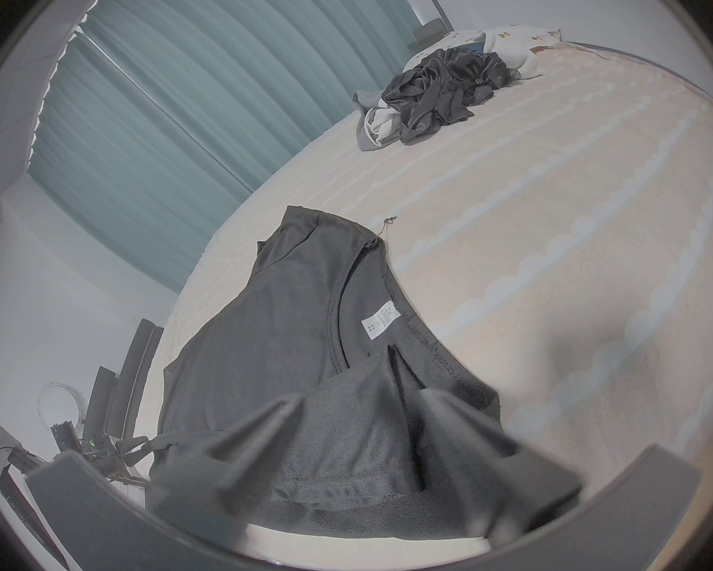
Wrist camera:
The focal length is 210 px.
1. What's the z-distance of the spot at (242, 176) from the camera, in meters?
The camera is 1.381 m from the spot at (242, 176).
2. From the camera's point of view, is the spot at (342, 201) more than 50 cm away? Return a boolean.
false
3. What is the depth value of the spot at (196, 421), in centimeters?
Its depth is about 23.3 cm.
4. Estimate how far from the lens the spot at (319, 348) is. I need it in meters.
Depth: 0.185 m.
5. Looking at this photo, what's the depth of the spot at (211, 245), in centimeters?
Approximately 109.9 cm.
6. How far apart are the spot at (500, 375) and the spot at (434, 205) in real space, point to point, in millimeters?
Roughly 171 mm.
